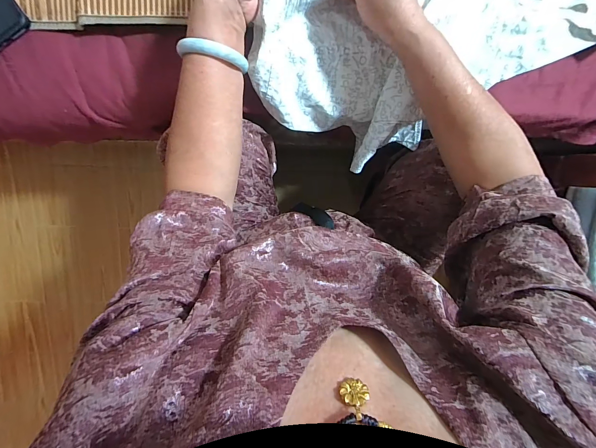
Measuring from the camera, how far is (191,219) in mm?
307

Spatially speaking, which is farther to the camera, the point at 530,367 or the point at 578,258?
the point at 578,258

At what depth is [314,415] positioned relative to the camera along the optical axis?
7.29 inches

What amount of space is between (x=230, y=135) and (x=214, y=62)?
0.242 ft

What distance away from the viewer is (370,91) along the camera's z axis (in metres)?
0.399

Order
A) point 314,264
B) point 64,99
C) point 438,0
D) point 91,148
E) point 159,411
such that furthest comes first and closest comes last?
point 91,148 > point 64,99 > point 438,0 > point 314,264 > point 159,411

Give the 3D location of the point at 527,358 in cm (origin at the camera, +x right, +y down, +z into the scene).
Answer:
(15.0, 8.8, 18.6)

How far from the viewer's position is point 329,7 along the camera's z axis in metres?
0.366

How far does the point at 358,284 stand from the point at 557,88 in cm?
42.2

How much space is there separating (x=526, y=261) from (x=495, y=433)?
0.509 feet

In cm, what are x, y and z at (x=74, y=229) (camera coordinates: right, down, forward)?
(-68.6, 1.6, 87.8)

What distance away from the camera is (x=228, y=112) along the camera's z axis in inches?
12.56

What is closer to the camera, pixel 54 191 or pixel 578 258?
pixel 578 258

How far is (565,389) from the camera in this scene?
0.174m

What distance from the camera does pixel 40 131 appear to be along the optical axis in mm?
422

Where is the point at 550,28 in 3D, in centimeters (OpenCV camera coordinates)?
(32.5, -25.2, 36.9)

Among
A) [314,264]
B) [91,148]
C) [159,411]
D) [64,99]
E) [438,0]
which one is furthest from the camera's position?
[91,148]

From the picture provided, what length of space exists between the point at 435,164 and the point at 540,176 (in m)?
0.122

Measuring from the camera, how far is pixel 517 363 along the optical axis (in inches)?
7.28

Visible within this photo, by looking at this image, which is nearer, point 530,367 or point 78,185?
point 530,367

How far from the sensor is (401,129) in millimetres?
450

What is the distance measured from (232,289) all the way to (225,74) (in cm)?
22.5

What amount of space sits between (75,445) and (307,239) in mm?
226
